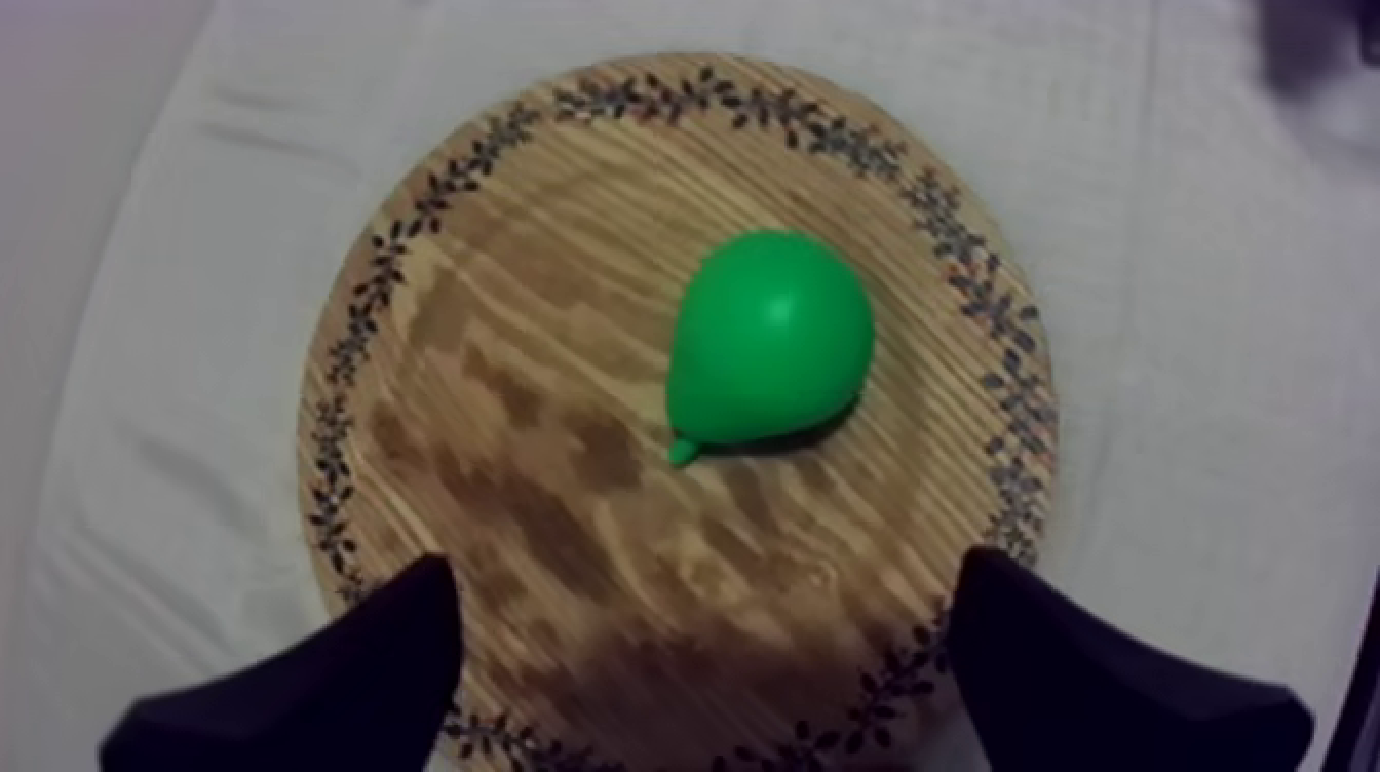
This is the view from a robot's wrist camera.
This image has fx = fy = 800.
The pear is roughly 2.7 in across.
Of the board and the pear, the camera is farther from the board.
In the real scene, the pear at (771, 339) and the board at (516, 473) are separated by 5.3 in, point to point.
